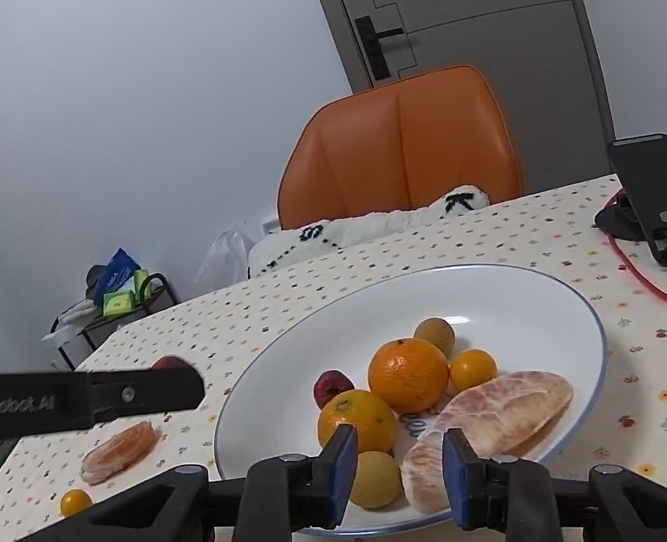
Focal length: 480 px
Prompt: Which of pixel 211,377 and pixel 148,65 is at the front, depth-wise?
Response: pixel 211,377

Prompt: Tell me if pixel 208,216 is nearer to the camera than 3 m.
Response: yes

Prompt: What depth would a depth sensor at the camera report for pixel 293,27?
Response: about 1.58 m

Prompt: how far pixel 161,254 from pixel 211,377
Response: about 1.73 m

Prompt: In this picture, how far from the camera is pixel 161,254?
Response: about 2.00 m

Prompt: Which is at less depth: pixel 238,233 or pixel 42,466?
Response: pixel 42,466

